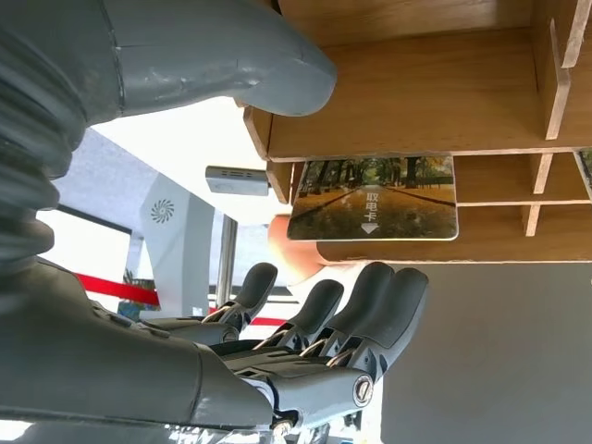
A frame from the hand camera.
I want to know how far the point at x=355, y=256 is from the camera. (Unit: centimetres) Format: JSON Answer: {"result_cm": 19.7}
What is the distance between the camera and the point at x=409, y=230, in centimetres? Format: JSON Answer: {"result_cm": 12.7}
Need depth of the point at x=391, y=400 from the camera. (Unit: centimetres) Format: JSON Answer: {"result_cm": 29.8}
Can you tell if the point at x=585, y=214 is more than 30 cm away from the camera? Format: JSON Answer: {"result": false}
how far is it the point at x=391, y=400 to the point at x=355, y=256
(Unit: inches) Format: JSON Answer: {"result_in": 6.2}
